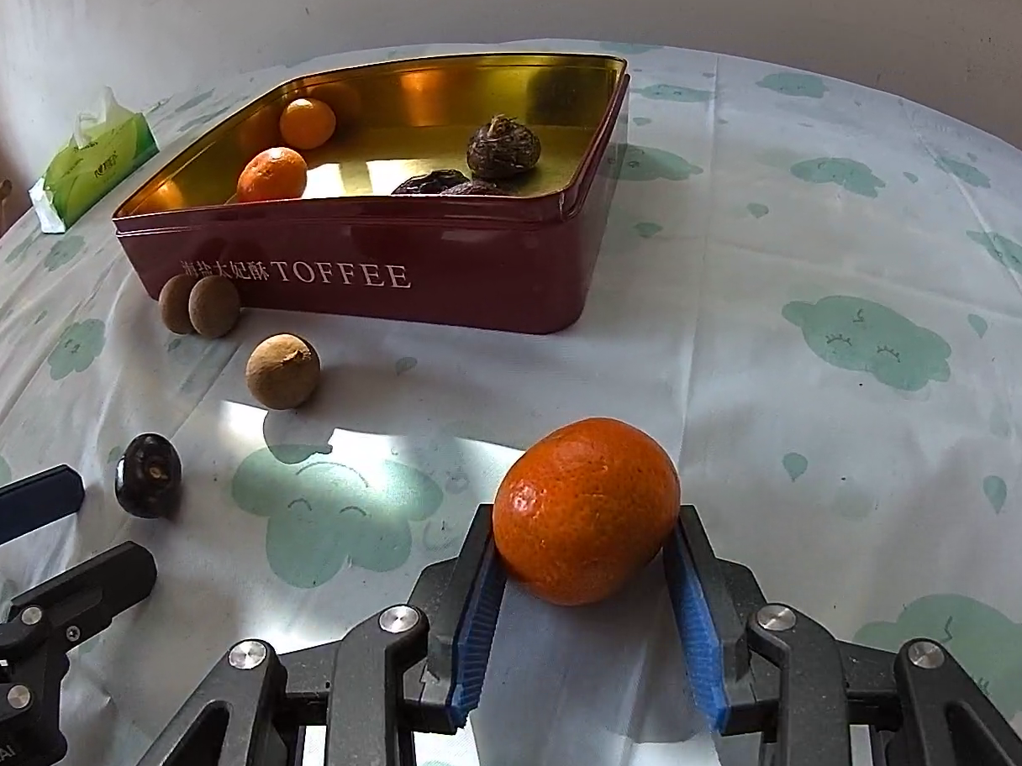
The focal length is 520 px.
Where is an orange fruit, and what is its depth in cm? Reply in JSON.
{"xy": [586, 507], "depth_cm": 9.3}
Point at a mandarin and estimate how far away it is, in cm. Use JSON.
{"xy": [305, 120], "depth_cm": 26.8}
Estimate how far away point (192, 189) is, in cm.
21.5
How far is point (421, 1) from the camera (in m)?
0.519
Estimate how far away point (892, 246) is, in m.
0.216
